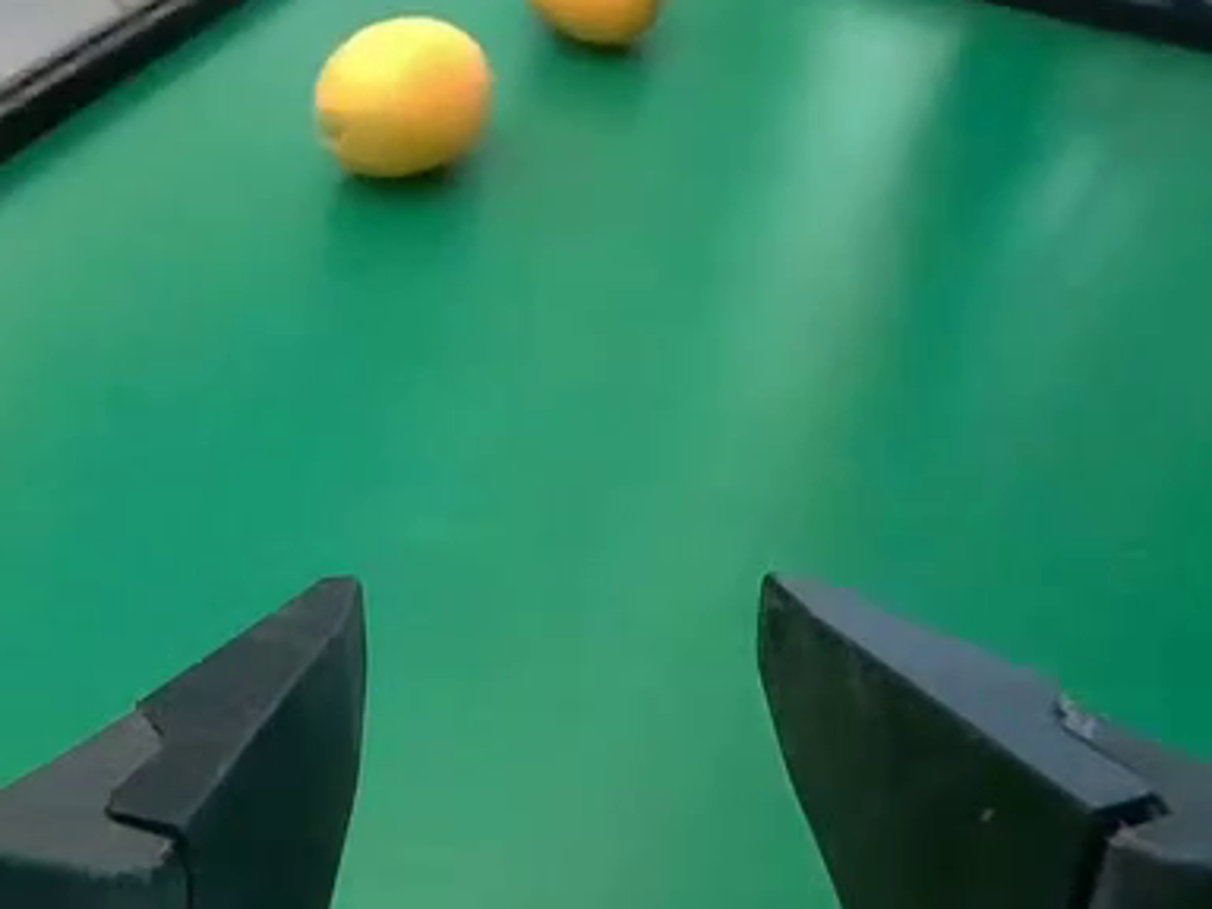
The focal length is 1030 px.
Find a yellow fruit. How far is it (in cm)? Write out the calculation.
Location: (402, 86)
Opposite edges: (317, 96), (487, 96)
Size in pixels = 487 - 317 = 170 px
Real size ≈ 6.7 cm
Depth = focal length × real size / size in pixels = 1030 × 6.7 / 170 = 40.6 cm
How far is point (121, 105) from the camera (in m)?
0.45
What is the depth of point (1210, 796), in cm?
6.2
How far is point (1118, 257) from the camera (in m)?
0.40
